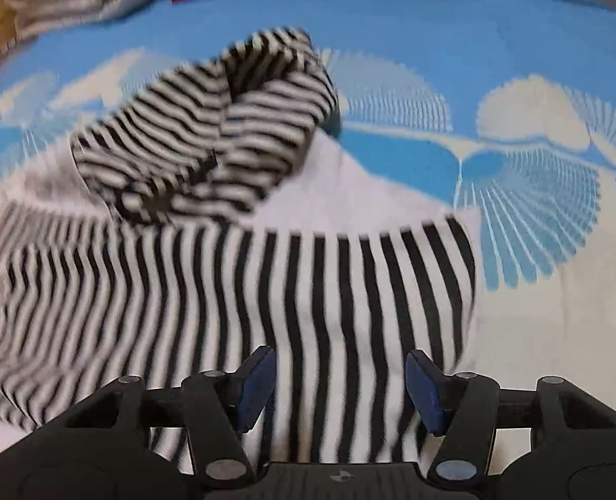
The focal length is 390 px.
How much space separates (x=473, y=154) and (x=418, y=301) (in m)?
0.166

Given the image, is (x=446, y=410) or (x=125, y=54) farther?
(x=125, y=54)

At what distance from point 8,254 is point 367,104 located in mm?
387

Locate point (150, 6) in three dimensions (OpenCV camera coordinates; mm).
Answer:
(-356, -533, 685)

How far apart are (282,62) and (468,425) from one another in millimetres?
332

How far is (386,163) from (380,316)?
147mm

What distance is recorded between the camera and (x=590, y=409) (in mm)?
65

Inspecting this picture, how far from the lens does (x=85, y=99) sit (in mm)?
462

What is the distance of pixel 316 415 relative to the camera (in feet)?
0.658

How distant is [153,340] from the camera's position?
239 millimetres

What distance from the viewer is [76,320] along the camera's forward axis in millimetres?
253

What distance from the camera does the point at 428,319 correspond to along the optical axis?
0.718 feet

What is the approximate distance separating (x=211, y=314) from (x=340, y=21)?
47.6 centimetres

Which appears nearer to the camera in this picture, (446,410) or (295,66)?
(446,410)

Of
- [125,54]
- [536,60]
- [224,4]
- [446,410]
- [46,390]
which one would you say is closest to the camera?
[446,410]

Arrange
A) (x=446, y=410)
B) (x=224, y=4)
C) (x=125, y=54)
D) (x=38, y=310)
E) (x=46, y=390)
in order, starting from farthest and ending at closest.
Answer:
(x=224, y=4) → (x=125, y=54) → (x=38, y=310) → (x=46, y=390) → (x=446, y=410)

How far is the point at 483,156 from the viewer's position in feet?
1.024

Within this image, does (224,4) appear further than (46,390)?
Yes

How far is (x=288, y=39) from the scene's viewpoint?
1.390 feet

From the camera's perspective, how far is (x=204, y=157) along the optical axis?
0.320m

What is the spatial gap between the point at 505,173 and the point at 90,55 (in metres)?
0.704

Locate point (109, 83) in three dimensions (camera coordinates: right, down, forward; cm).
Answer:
(-29.2, -24.2, 47.8)

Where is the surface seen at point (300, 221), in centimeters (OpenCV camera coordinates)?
(-0.5, -2.0, 27.9)
